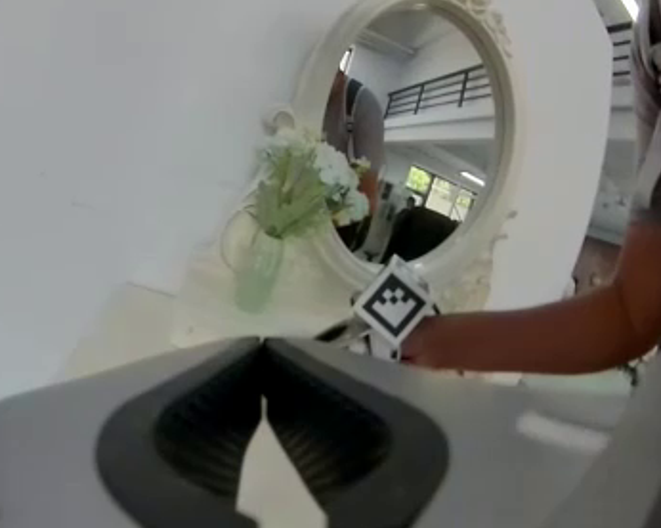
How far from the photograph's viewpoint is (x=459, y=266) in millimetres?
692

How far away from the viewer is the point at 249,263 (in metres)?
0.455

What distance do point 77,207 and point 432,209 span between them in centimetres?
75.2

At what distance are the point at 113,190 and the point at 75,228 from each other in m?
0.121

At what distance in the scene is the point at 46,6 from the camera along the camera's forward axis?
0.223 meters

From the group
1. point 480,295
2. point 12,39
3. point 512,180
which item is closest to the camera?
point 12,39

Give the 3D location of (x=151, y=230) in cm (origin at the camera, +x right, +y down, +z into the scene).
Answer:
(-33.1, -5.1, 46.8)

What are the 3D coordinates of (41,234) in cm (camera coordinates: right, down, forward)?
(-57.1, -2.7, 39.5)

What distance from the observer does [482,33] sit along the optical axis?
50.7 centimetres

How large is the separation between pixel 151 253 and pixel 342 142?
1.414 ft

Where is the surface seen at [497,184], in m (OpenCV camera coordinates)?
(0.408, -0.170, 0.660)

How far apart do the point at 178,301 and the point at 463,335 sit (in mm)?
471

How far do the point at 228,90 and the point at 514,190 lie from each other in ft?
2.283

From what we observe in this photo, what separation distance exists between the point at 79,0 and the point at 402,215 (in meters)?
0.799

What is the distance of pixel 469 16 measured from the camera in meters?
0.477

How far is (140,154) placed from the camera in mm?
407

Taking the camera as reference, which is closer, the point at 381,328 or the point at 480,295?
the point at 381,328

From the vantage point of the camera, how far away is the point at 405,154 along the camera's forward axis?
1.913ft

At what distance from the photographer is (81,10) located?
25.7 cm

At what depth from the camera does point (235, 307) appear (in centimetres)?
49.1

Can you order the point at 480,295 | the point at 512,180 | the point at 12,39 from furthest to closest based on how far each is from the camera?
1. the point at 480,295
2. the point at 512,180
3. the point at 12,39

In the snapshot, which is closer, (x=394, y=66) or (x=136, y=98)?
(x=136, y=98)

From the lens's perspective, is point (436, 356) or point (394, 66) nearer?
point (436, 356)
